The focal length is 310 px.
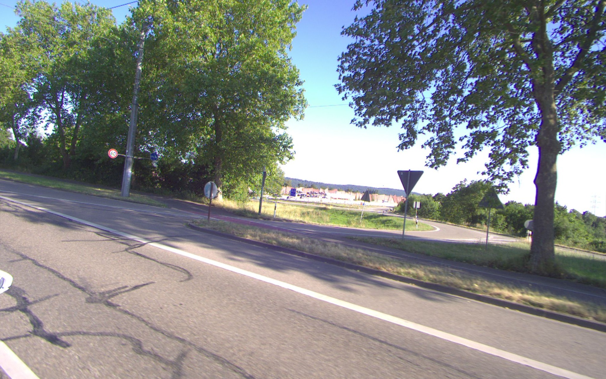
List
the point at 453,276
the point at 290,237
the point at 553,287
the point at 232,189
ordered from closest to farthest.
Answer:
the point at 453,276 < the point at 553,287 < the point at 290,237 < the point at 232,189

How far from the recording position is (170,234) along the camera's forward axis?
9020mm

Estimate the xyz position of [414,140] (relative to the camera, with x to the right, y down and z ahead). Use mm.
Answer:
(4698, -2349, 13281)

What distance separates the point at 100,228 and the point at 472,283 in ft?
30.8

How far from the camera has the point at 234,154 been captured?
23470 millimetres

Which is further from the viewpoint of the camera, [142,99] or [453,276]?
[142,99]

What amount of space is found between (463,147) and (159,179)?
29.8 meters

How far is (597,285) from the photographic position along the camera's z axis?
870 centimetres

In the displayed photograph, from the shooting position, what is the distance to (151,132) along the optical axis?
83.6 feet

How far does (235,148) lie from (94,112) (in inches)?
505

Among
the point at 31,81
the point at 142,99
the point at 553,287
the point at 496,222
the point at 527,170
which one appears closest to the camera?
the point at 553,287

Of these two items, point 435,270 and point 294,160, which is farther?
point 294,160

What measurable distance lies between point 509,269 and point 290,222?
1360cm

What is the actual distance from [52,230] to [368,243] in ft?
33.8

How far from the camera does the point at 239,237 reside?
940 cm

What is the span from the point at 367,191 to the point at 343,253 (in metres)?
17.7

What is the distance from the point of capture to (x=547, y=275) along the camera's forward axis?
917 cm

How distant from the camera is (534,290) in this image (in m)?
6.83

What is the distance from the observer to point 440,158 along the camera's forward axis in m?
12.5

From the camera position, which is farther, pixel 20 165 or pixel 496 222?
pixel 496 222

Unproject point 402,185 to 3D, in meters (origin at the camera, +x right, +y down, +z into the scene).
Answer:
(4.18, -0.50, 13.27)

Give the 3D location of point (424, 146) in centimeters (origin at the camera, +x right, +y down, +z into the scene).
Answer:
(473, -195, 1223)

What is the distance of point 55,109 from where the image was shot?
106 feet
